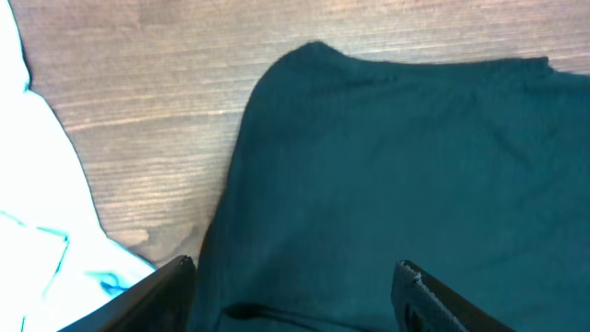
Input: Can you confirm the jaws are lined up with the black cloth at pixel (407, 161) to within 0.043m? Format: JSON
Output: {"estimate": false}
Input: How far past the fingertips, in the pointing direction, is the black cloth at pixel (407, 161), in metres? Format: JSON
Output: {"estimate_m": 0.154}
